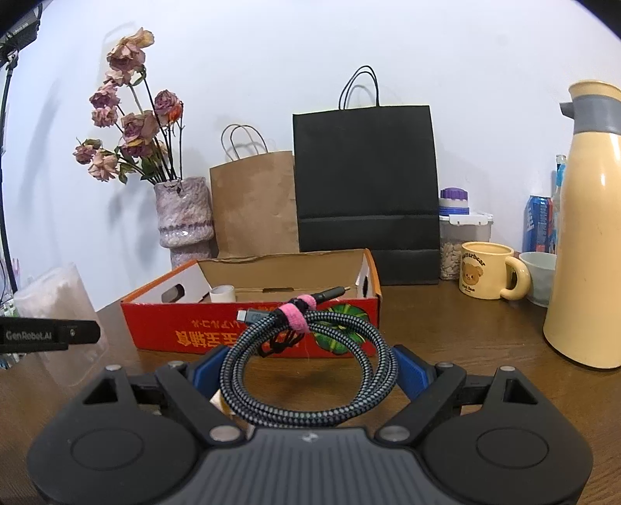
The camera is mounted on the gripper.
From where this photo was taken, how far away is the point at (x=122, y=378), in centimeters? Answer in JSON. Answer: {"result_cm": 7.1}
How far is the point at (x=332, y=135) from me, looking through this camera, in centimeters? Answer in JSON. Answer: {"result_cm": 46.3}
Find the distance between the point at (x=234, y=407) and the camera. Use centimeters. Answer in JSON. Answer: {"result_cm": 10.1}
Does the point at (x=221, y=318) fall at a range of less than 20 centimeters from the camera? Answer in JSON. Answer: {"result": false}
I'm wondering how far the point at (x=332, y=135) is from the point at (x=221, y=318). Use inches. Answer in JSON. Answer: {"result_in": 14.3}
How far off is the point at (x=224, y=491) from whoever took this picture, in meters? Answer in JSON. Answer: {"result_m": 0.038}
